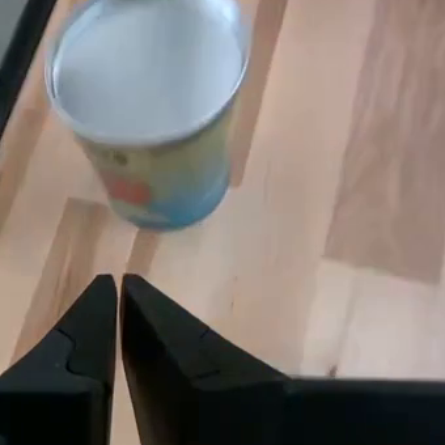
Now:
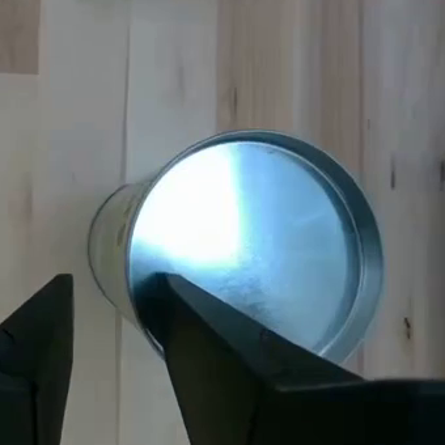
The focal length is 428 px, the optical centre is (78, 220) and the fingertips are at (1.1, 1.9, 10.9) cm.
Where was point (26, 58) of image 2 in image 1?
[426, 264]
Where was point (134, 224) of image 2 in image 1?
out of view
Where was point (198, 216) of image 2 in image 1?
out of view
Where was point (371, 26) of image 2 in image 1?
out of view
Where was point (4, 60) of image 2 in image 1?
[397, 258]
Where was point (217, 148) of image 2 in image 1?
out of view
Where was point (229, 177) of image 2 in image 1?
out of view
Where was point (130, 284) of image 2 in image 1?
out of view
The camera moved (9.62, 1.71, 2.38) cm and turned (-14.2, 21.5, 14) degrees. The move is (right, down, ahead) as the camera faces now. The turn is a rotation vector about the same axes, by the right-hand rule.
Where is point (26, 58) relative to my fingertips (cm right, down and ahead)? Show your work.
Same point in image 1: (426, 264)
Lens distortion: small
With the camera's turn undone = (426, 264) rotated by (14.2, -21.5, -14) degrees = (208, 105)
Disparity in x = 208 - 26 = 182 px
Pixels from centre = 208 - 78 = 130 px
Depth = (focal length * move right - pixels from centre * move ahead) / disparity = (428 * 9.62 - 130 * 2.38) / 182 = (4117.36 - 309.4) / 182 = 3807.96 / 182 = 20.9 cm
Right of the camera = (x - centre x) * depth / focal length = (26 - 78) * 20.9 / 428 = -2.5 cm
Down from the camera = (y - centre y) * depth / focal length = (58 - 220) * 20.9 / 428 = -7.9 cm
Offset = (right, down, depth) - fingertips = (-2.5, -7.9, 20.9) - (1.1, 1.9, 10.9) = (-3.6, -9.8, 10.0) cm
Would the fingertips close on that exact spot? no
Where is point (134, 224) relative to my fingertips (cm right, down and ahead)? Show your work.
Same point in image 1: out of view, so can't triangulate
Estimated depth ~ 10.5 cm
Right of the camera = (x - centre x) * depth / focal length = (134 - 78) * 10.5 / 428 = 1.4 cm
Down from the camera = (y - centre y) * depth / focal length = (224 - 220) * 10.5 / 428 = 0.1 cm
Offset = (right, down, depth) - fingertips = (1.4, 0.1, 10.5) - (1.1, 1.9, 10.9) = (0.3, -1.8, -0.4) cm
Would the fingertips close on that exact spot? maybe
